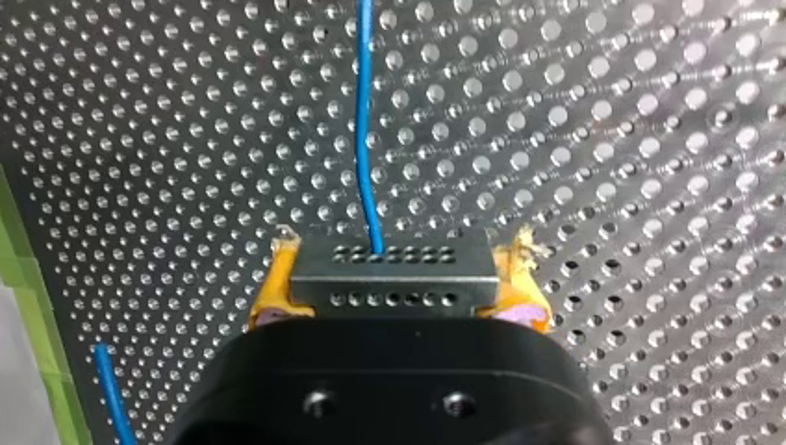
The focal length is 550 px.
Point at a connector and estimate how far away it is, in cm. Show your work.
Position in the image: (390, 290)
Edge pixels: (290, 273), (495, 273)
Span in pixels = 495 − 290 = 205 px
Real span ≈ 4.1 cm
Depth = focal length × real span / span in pixels = 550 × 4.1 / 205 = 11.0 cm
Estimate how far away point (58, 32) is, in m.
0.372
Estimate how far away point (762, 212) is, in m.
0.254
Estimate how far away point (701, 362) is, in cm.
28.4
